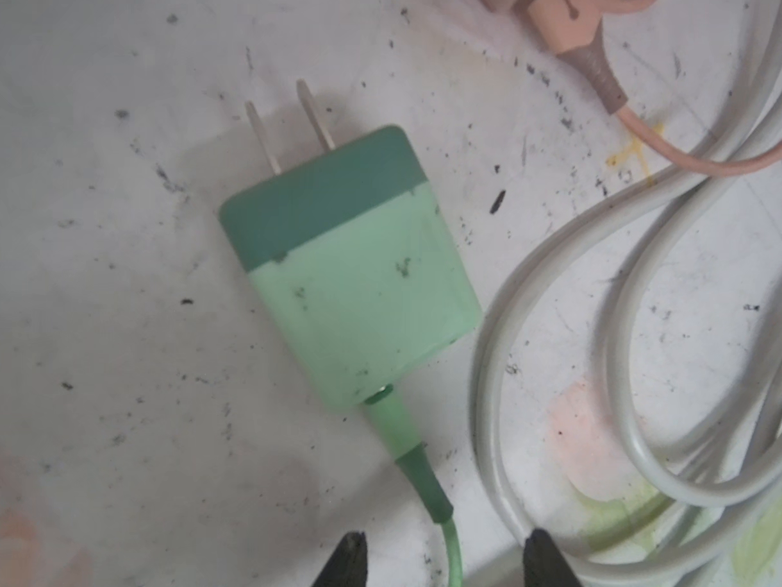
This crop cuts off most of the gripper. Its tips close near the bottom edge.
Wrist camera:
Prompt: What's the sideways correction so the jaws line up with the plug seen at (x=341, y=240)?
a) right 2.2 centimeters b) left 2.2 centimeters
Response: b)

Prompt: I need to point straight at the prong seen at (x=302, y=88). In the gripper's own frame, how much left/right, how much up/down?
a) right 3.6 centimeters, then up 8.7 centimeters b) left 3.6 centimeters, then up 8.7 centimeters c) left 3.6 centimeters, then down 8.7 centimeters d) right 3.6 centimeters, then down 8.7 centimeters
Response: b)

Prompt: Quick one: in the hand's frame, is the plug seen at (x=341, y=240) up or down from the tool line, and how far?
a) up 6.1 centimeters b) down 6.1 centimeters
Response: a)

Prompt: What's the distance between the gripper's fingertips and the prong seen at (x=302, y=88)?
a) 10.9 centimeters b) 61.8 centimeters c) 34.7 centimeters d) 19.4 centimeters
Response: a)

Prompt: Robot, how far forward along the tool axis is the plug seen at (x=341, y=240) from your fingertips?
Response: 2.4 centimeters

